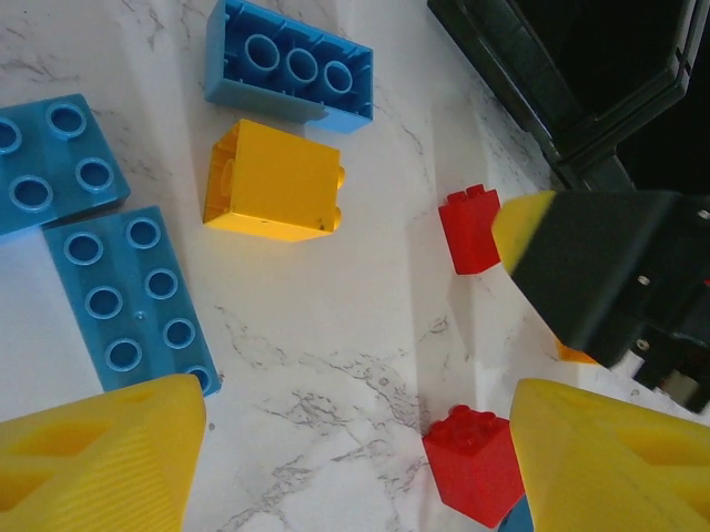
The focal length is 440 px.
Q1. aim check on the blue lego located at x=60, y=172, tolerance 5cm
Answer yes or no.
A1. No

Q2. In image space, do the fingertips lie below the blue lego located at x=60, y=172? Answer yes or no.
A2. Yes.

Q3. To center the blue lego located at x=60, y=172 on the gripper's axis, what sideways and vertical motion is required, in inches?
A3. The alignment correction needed for the blue lego located at x=60, y=172 in the gripper's frame is 3.3in to the left and 1.4in up.

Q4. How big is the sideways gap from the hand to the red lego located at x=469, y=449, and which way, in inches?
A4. 2.0in to the right, approximately.

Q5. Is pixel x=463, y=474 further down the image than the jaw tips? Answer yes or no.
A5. Yes.

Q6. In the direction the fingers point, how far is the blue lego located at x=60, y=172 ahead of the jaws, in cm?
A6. About 4.6cm, forward only.

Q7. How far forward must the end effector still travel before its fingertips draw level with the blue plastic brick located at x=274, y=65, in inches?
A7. About 4.0in along the axis.

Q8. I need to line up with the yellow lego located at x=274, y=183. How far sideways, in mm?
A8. For the yellow lego located at x=274, y=183: 28mm to the left.

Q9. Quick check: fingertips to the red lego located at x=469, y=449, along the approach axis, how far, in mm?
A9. 62mm from the fingertips.

